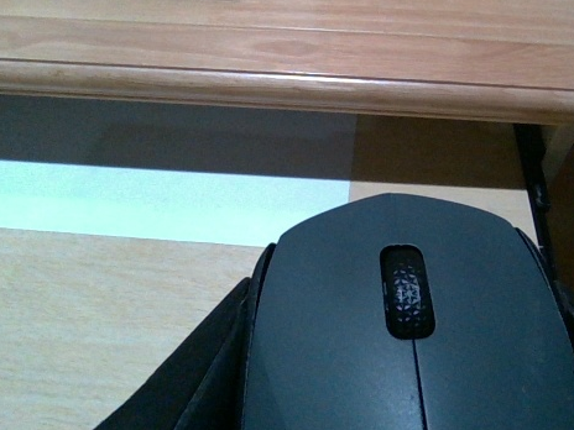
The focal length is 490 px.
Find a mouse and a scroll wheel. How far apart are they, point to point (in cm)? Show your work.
Mouse: at (410, 350), depth ≈ 7.7 cm
Scroll wheel: at (405, 279), depth ≈ 8.6 cm
Gap in the image plane ≈ 0.9 cm
Depth gap = 8.6 - 7.7 = 0.9 cm
Straight-line distance = sqrt(gap in the image plane^2 + depth gap^2) = sqrt(0.9^2 + 0.9^2) = 1.3 cm
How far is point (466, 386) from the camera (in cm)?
7.4
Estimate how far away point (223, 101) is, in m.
0.272
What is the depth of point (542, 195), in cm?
30.3
